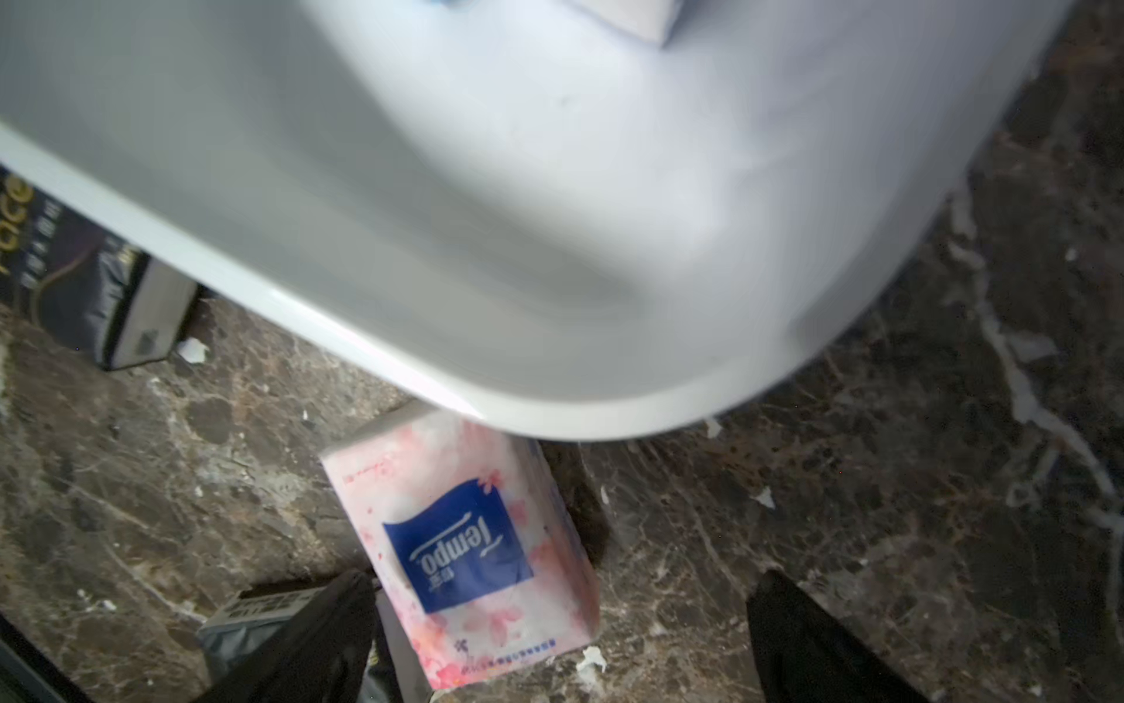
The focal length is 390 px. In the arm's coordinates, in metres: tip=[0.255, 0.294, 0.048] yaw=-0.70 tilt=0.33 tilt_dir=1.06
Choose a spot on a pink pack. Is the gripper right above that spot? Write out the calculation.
Pink pack: at (467, 548)
Where the gripper would land: (561, 560)
Gap right in the image ≈ -0.025 m
Gap up in the image ≈ 0.004 m
Image right, in the arm's axes = (cos(yaw), sin(yaw)) = (cos(-0.70), sin(-0.70)) = (0.765, -0.644)
Image up, in the arm's axes = (-sin(yaw), cos(yaw)) = (0.644, 0.765)
Move = gap right × image right + gap up × image up = -0.025 × (0.765, -0.644) + 0.004 × (0.644, 0.765) = (-0.017, 0.019) m
New position = tip + move = (0.255, 0.294) + (-0.017, 0.019) = (0.238, 0.313) m
Length of the move = √((-0.017)² + 0.019²) = 0.025 m
Lined up (within 0.02 m)? 0.025 ≥ 0.02, so no
